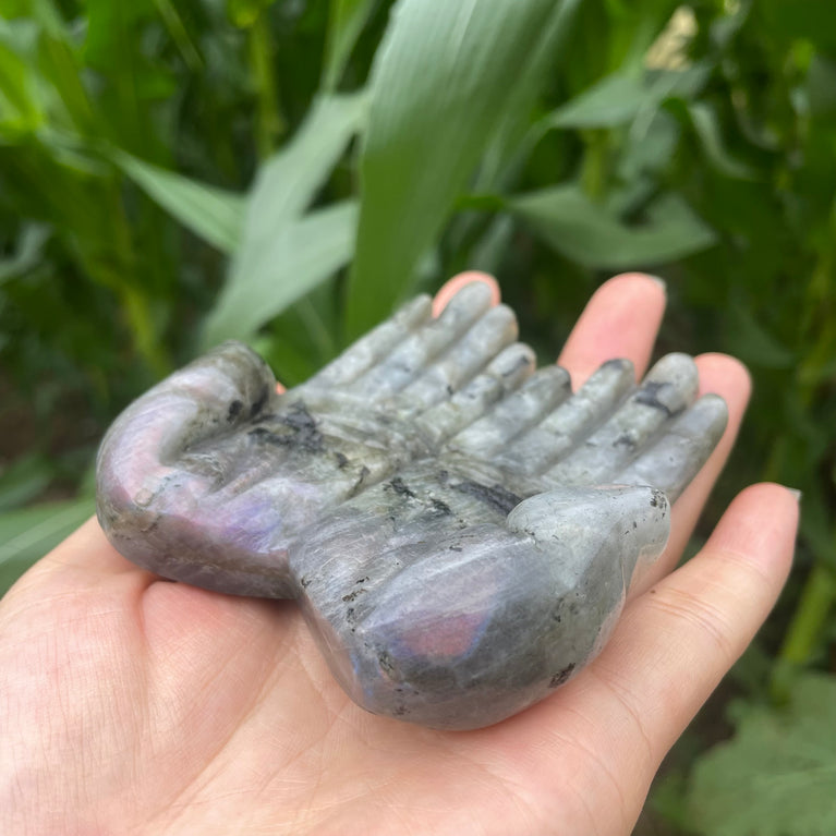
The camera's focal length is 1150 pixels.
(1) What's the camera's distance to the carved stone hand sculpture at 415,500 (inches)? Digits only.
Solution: 7.2
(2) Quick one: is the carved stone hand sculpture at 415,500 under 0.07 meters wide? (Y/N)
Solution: N.
